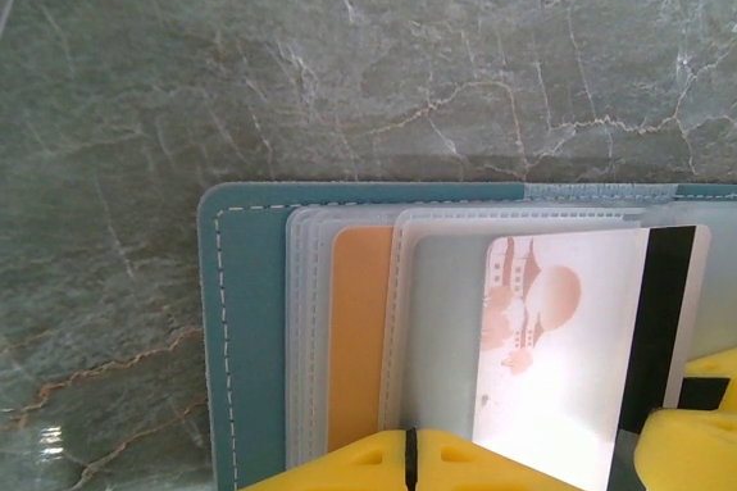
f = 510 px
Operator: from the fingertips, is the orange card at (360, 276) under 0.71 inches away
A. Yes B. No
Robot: B. No
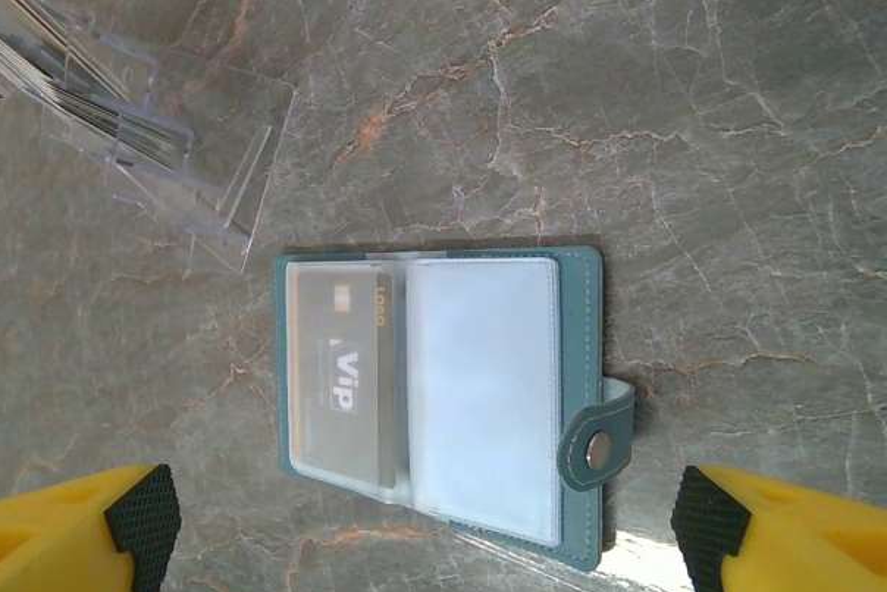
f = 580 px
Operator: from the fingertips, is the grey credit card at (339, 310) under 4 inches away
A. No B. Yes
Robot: A. No
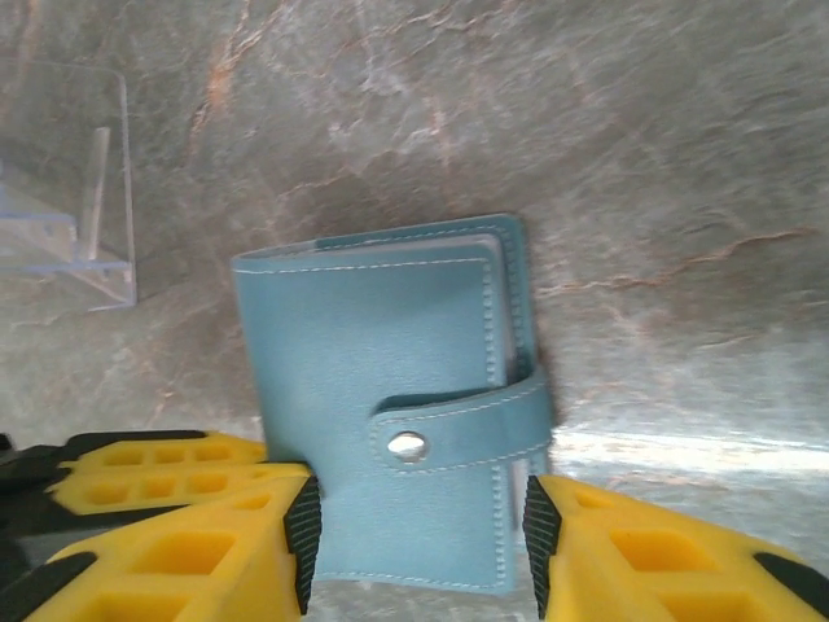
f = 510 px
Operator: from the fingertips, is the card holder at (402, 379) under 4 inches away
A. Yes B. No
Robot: A. Yes
